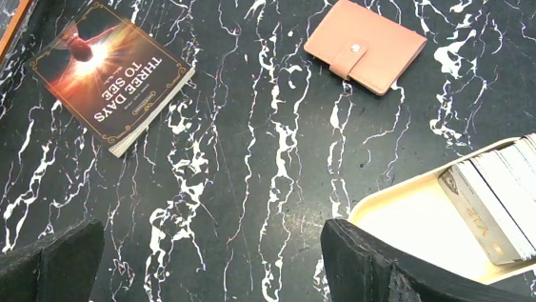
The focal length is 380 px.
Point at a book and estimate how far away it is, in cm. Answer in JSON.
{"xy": [111, 74], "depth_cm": 48.6}
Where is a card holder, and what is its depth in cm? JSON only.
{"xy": [366, 48], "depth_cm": 39.1}
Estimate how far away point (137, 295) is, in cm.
41.2
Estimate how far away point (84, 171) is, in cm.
47.2
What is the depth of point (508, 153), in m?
0.296
